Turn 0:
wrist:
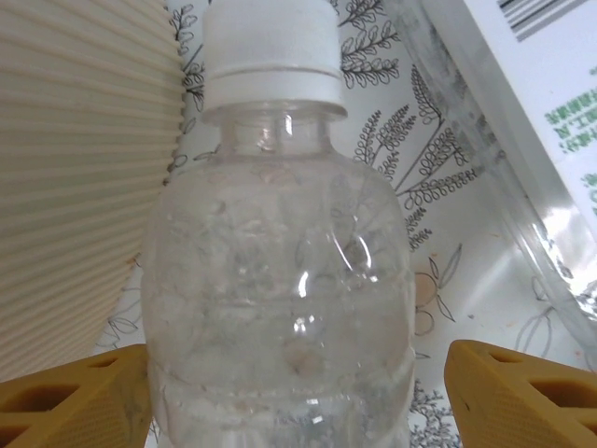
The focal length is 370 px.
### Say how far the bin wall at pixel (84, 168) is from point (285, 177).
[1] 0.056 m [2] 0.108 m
1

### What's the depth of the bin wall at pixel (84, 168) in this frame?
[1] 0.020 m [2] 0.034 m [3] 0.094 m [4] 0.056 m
3

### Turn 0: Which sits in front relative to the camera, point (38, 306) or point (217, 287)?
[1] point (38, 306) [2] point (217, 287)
2

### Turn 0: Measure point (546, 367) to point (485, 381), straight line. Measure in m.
0.012 m

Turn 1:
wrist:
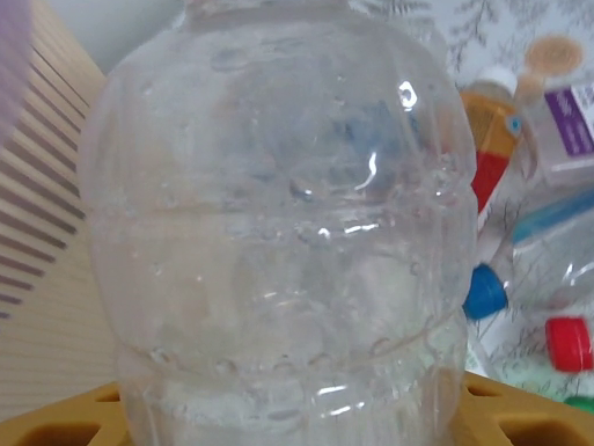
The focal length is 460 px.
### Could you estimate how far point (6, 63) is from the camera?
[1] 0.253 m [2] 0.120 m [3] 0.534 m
2

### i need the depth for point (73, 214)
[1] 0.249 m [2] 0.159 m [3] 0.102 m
2

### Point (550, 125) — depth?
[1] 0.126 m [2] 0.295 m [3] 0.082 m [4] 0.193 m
2

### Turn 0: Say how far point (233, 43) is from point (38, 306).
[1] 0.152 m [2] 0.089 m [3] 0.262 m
2

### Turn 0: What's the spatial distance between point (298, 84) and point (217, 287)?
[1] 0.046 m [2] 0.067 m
1

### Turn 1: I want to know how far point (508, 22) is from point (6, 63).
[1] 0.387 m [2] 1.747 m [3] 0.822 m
1

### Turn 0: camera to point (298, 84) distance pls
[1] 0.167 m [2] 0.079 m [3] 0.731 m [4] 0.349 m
2

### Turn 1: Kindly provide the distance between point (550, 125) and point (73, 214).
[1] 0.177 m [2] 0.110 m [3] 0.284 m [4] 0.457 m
3

